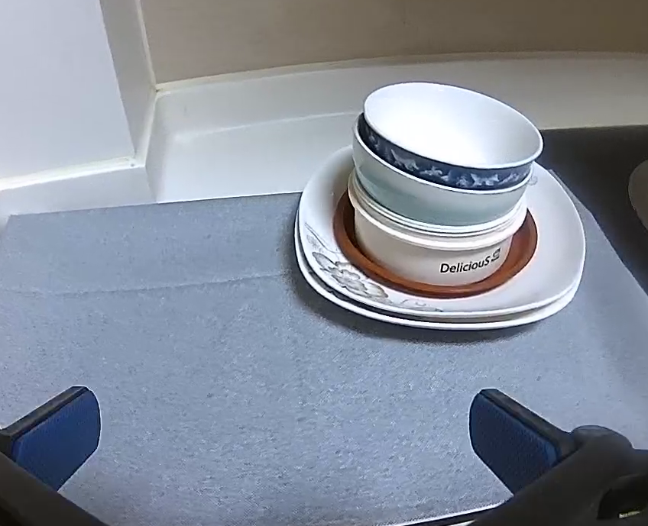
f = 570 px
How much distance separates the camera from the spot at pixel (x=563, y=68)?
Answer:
Around 59.3 centimetres.
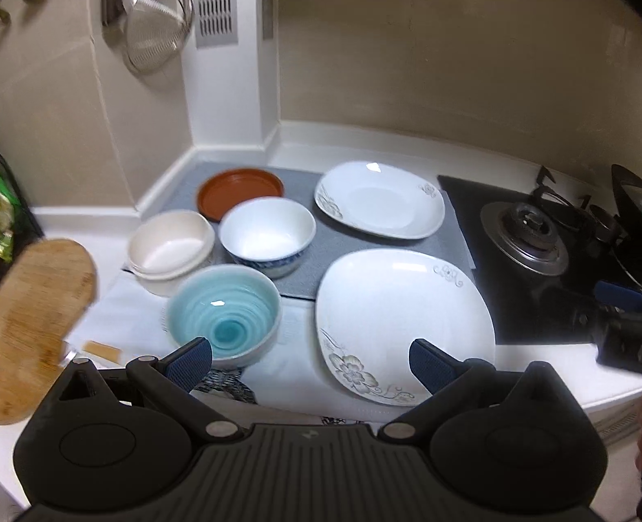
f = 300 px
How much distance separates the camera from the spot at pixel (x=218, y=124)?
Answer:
Around 49.6 centimetres.
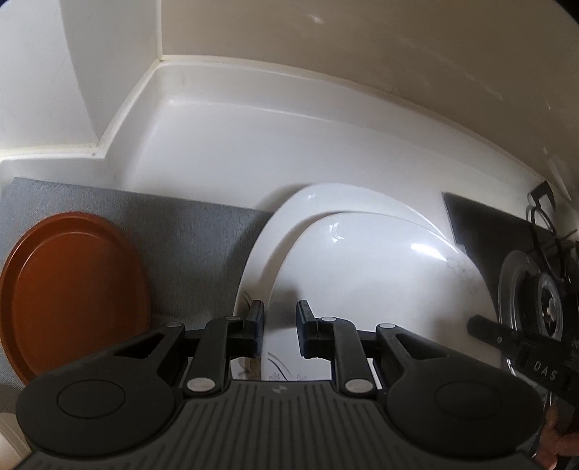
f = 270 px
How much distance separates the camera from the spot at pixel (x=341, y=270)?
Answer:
Around 18.1 centimetres.
